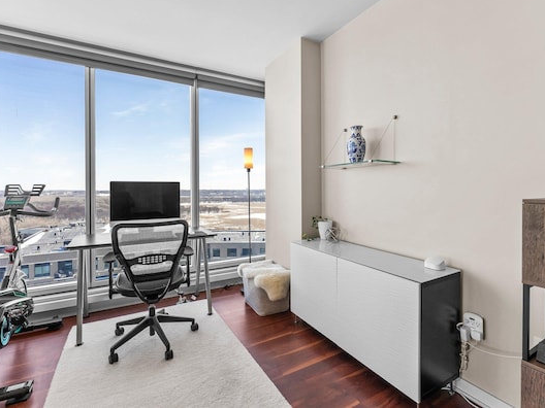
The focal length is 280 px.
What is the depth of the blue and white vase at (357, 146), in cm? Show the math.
Endpoints: (356, 125), (356, 163)
Actual size: about 30.0 cm
Apparent size = 163 - 125 = 38 px
Depth = focal length * actual size / apparent size = 280 * 30.0 / 38 = 221.1 cm
